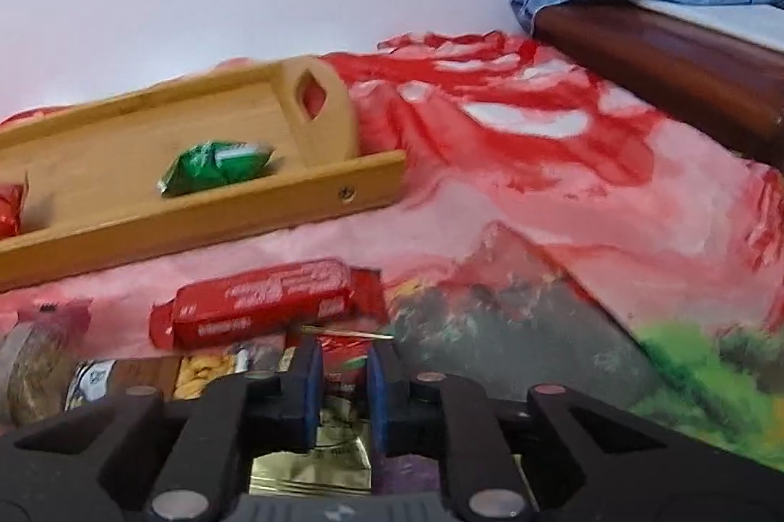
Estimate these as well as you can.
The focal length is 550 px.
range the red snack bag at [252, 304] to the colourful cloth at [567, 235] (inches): 6
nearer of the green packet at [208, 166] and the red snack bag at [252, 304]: red snack bag
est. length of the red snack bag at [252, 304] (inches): 4
